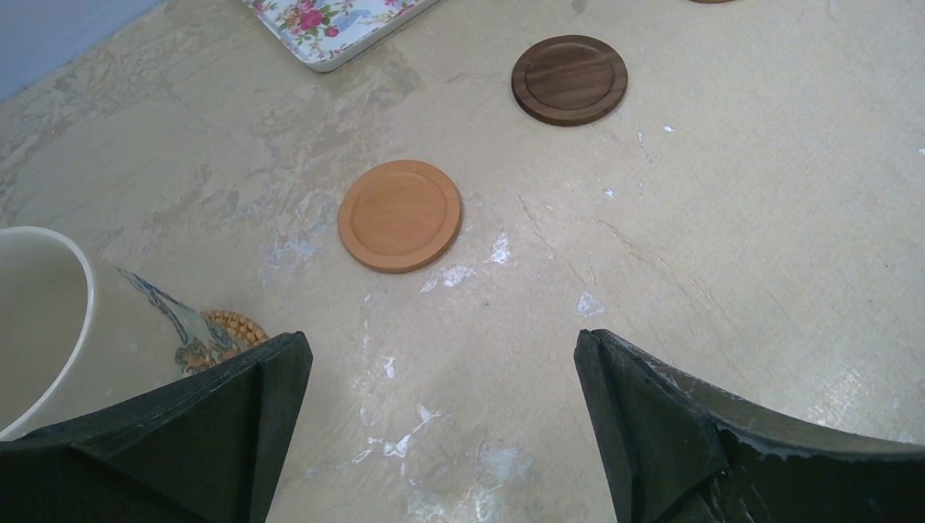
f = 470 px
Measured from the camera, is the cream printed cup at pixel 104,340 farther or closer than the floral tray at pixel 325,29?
closer

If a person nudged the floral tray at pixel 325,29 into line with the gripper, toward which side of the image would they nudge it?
right

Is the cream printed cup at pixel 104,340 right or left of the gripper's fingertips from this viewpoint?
left

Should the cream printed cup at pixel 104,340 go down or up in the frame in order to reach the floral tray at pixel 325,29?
up

